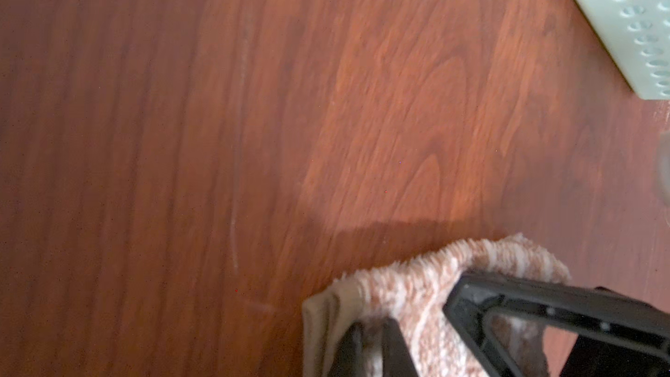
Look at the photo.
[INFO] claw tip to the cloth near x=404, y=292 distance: 1.4 cm
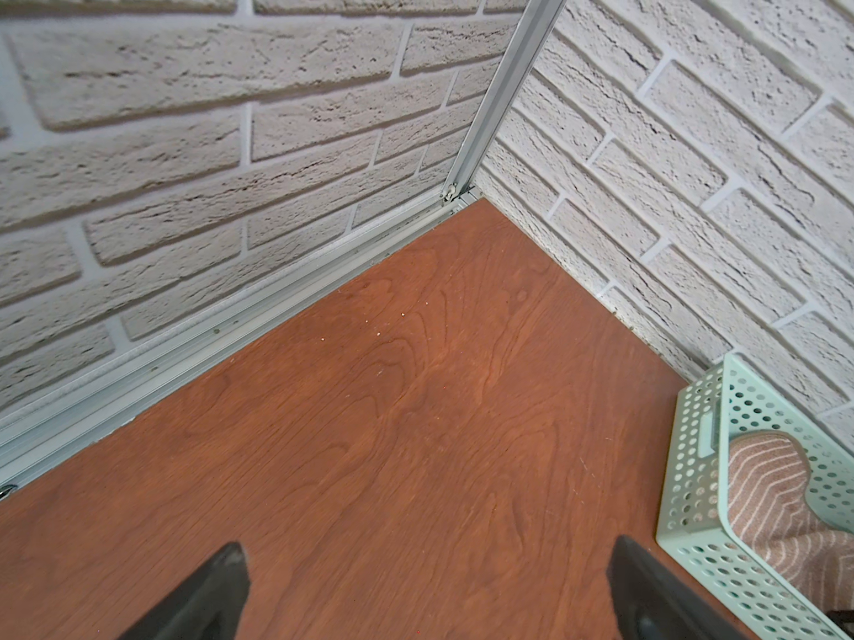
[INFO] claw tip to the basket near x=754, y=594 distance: 44.0 cm
